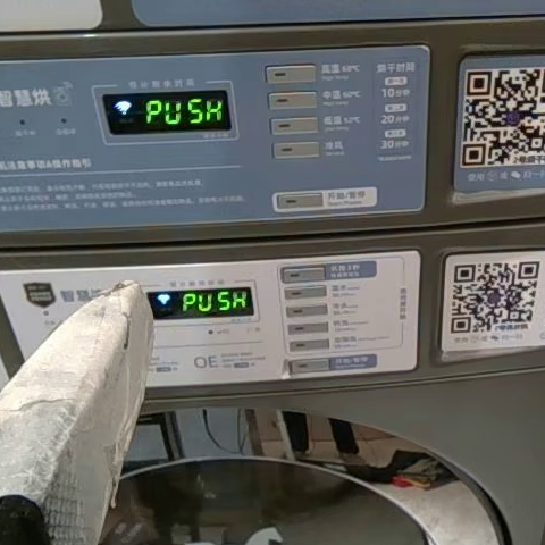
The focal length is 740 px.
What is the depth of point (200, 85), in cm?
40.3
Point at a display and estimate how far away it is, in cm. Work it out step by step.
Pixel: (198, 108)
Opposite edges: (105, 114), (230, 110)
Apparent size = sqrt((230 - 105)**2 + (114 - 110)**2) = 125 px
Physical size ~ 6.9 cm
Depth = focal length * physical size / apparent size = 740 * 6.9 / 125 = 40.8 cm
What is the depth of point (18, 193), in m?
0.434
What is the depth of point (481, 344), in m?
0.541
